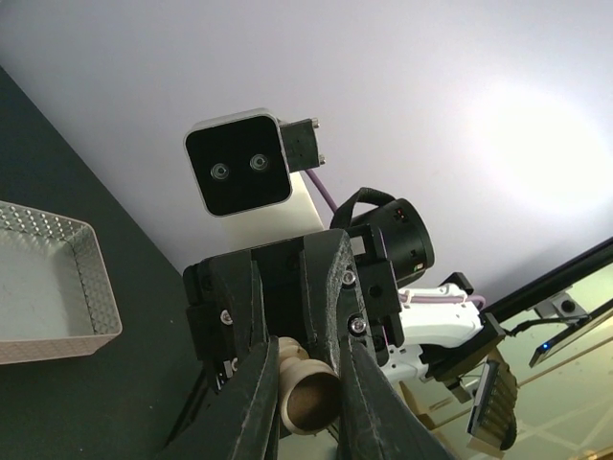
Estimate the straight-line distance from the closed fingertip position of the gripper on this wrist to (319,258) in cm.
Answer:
5.7

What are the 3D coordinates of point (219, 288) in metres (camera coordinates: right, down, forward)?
(-0.034, 0.022, 0.146)

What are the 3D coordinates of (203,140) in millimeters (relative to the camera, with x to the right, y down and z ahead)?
(-45, -39, 160)

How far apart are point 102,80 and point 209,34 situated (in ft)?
0.711

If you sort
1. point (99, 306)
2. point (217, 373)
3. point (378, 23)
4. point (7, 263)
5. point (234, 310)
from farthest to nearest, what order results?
point (378, 23) > point (99, 306) > point (7, 263) > point (217, 373) > point (234, 310)

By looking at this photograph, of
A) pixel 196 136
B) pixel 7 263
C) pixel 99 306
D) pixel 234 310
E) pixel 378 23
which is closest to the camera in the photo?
pixel 234 310

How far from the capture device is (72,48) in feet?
2.199

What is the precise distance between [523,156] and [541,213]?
0.392 feet

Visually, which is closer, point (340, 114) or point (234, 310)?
point (234, 310)

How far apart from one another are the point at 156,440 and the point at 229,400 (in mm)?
505

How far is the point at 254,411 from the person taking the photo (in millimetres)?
65

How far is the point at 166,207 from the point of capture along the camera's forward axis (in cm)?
74.7

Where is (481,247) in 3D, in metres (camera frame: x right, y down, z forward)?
(0.345, 0.032, 0.747)

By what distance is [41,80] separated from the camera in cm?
68.8

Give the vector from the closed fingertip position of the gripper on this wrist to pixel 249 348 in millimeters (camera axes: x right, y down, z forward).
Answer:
(-17, -1, 8)

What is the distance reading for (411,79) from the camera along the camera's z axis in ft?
2.172

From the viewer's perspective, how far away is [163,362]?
560 millimetres

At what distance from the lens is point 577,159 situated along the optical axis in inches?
27.14

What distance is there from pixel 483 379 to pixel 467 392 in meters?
0.044

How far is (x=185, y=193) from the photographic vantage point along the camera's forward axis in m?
0.738

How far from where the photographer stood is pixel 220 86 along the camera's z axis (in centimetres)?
67.9

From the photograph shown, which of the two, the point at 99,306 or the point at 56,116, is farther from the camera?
the point at 56,116

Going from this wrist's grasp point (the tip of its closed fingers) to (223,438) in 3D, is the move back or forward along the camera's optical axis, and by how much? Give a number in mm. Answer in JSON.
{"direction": "back", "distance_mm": 40}

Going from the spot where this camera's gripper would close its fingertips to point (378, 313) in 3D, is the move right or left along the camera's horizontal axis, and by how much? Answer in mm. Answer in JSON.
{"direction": "right", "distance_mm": 34}

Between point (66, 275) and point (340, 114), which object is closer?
point (66, 275)

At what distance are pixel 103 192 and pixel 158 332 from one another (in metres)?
0.281

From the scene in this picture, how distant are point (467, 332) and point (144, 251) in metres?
0.548
